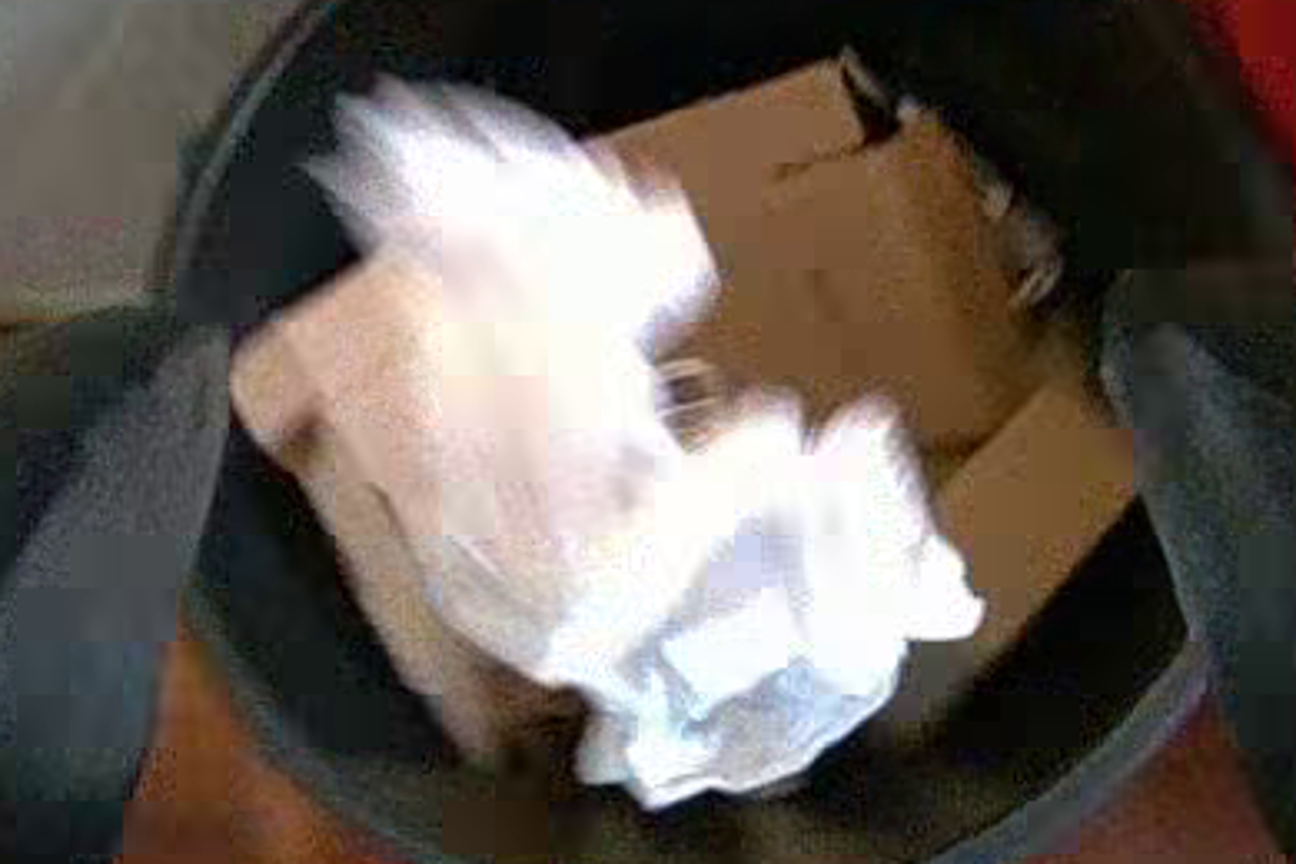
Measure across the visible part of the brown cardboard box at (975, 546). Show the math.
True span ~ 3.3 cm
Endpoints: (937, 514), (1044, 604)
Span in pixels = sqrt((1044 - 937)**2 + (604 - 514)**2) = 140 px
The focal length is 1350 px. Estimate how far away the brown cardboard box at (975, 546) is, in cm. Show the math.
Distance from the camera = focal length * true span / span in pixels = 1350 * 3.3 / 140 = 31.8 cm
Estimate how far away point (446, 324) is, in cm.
34.9
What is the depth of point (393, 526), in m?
0.332
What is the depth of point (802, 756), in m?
0.317
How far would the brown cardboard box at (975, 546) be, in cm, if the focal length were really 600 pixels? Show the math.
Distance from the camera = focal length * true span / span in pixels = 600 * 3.3 / 140 = 14.1 cm
